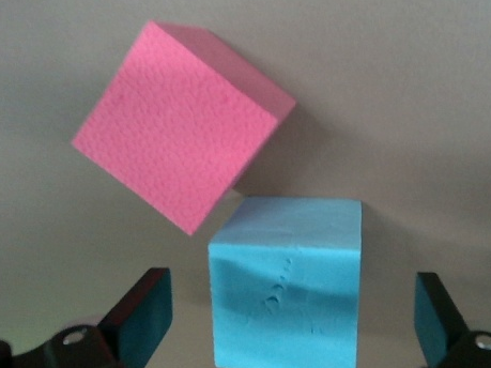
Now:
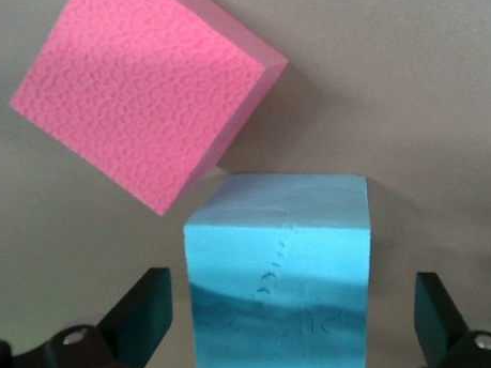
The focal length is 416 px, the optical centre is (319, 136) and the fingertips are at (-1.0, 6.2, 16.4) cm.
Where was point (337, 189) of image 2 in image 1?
[336, 213]
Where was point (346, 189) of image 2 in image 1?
[343, 214]
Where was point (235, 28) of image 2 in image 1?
[253, 78]
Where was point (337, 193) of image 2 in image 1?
[335, 216]
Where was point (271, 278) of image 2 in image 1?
[278, 289]
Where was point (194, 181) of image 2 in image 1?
[217, 206]
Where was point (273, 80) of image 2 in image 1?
[283, 119]
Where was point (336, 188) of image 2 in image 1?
[335, 212]
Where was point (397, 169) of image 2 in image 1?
[389, 194]
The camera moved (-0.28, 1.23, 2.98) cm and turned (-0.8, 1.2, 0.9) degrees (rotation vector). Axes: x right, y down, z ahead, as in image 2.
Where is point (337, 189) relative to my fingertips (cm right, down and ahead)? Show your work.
Match in image 1: (336, 213)
Lens distortion: small
With the camera's turn undone = (336, 213) rotated by (0.8, -1.2, -0.9) degrees = (328, 207)
Shift in y = 207 - 189 = 18 px
Pixels from centre = 207 - 136 = 71 px
Depth = (focal length * move down - pixels from centre * move ahead) / shift = (416 * 1.23 - 71 * 2.98) / 18 = (511.68 - 211.58) / 18 = 300.1 / 18 = 16.7 cm
Right of the camera = (x - centre x) * depth / focal length = (337 - 319) * 16.7 / 416 = 0.7 cm
Down from the camera = (y - centre y) * depth / focal length = (189 - 136) * 16.7 / 416 = 2.1 cm
Offset = (right, down, depth) - fingertips = (0.7, 2.1, 16.7) - (-1.0, 6.2, 16.4) = (1.7, -4.1, 0.3) cm
Between the fingers? no
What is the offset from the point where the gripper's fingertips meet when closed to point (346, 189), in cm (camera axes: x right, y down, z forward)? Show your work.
Match in image 1: (343, 214)
Lens distortion: small
With the camera's turn undone = (343, 214) rotated by (0.8, -1.2, -0.9) degrees = (335, 208)
Shift in y = 208 - 189 = 19 px
Pixels from centre = 208 - 136 = 72 px
Depth = (focal length * move down - pixels from centre * move ahead) / shift = (416 * 1.23 - 72 * 2.98) / 19 = (511.68 - 214.56) / 19 = 297.12 / 19 = 15.6 cm
Right of the camera = (x - centre x) * depth / focal length = (346 - 319) * 15.6 / 416 = 1.0 cm
Down from the camera = (y - centre y) * depth / focal length = (189 - 136) * 15.6 / 416 = 2.0 cm
Offset = (right, down, depth) - fingertips = (1.0, 2.0, 15.6) - (-1.0, 6.2, 16.4) = (2.0, -4.2, -0.8) cm
Between the fingers? no
